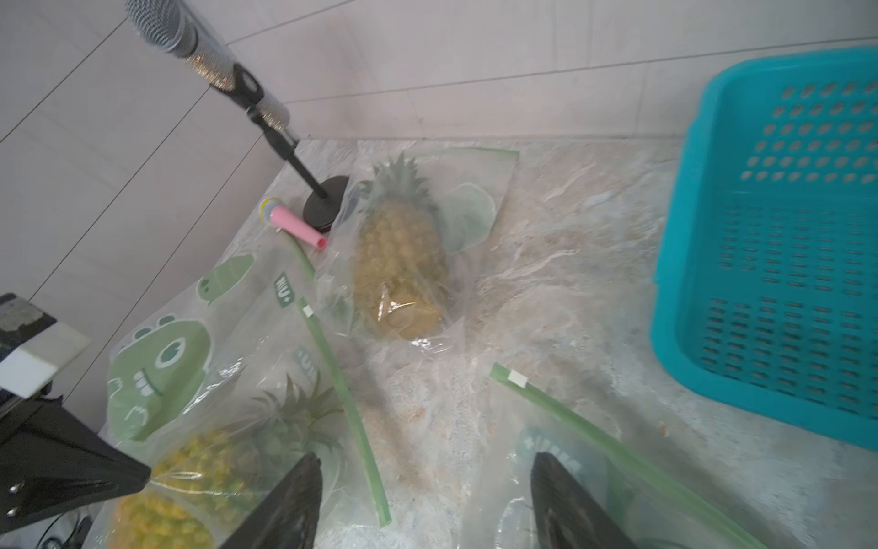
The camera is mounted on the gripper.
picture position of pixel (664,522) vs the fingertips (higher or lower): lower
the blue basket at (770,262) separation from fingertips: 36.3 cm
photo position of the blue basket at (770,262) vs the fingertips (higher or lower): higher
